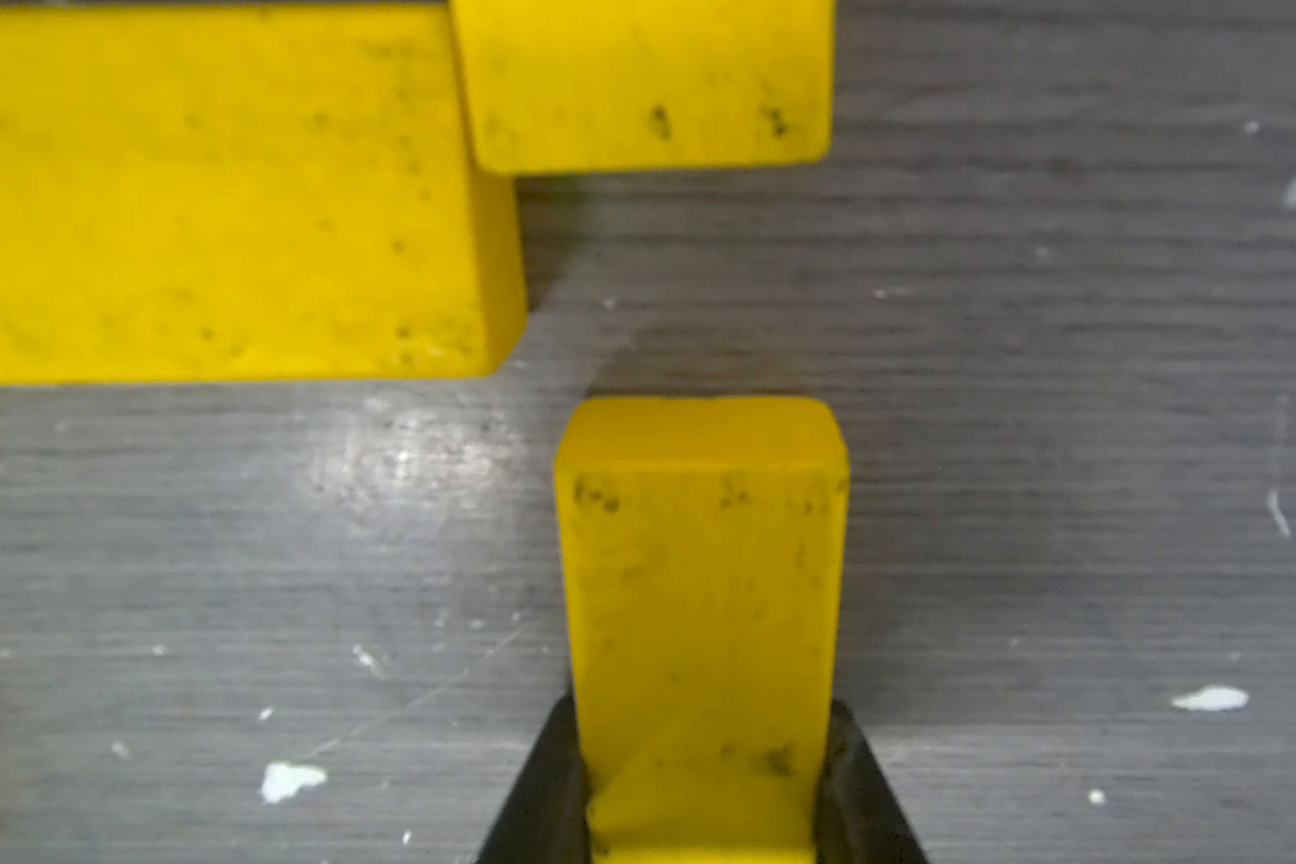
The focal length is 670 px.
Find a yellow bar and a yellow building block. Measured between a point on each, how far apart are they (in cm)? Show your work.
Yellow bar: pixel (697, 488), depth ~ 6.5 cm
Yellow building block: pixel (123, 191), depth ~ 5.4 cm
Gap across the image ~ 5.2 cm
Depth gap = 6.5 - 5.4 = 1.1 cm
Distance = sqrt(gap across the image**2 + depth gap**2) = sqrt(5.2**2 + 1.1**2) = 5.3 cm
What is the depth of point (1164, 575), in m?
0.09
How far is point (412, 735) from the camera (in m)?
0.10
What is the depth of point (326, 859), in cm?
10.5
